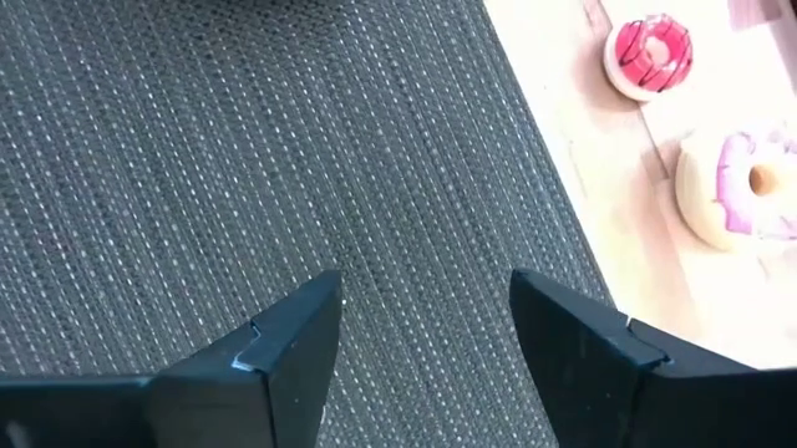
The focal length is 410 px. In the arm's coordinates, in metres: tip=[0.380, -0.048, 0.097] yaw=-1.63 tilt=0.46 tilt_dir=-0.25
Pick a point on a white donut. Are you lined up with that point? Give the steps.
White donut: at (737, 166)
Spot straight below the gripper: (397, 276)
Offset right in the image ≈ 0.181 m
Offset up in the image ≈ 0.061 m
Image right, in the arm's axes = (cos(yaw), sin(yaw)) = (cos(-1.63), sin(-1.63)) = (-0.059, -0.998)
Image up, in the arm's axes = (-sin(yaw), cos(yaw)) = (0.998, -0.059)
Move = offset right × image right + offset up × image up = 0.181 × (-0.059, -0.998) + 0.061 × (0.998, -0.059) = (0.050, -0.184) m
Target = tip + move = (0.380, -0.048) + (0.050, -0.184) = (0.430, -0.232) m
Distance to move = √(0.050² + (-0.184)²) = 0.191 m
Lined up (within 0.02 m)? 0.191 ≥ 0.02, so no
